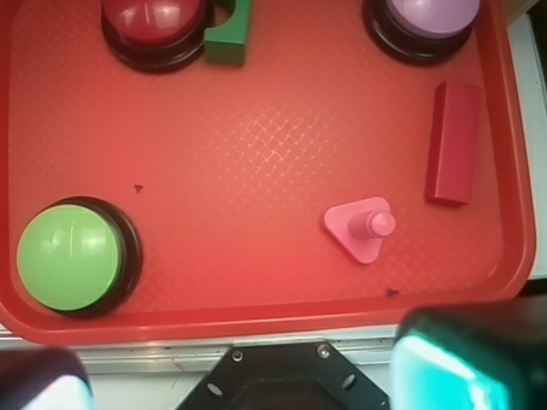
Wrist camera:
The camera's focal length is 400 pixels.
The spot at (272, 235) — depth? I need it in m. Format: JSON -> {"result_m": 0.295}
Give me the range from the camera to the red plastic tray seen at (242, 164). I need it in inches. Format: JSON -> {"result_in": 11.8}
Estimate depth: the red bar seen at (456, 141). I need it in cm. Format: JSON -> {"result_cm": 29.9}
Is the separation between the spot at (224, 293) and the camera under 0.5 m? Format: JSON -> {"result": true}
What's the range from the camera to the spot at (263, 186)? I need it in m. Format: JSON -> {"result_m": 0.299}
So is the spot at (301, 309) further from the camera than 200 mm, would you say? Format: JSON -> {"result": true}
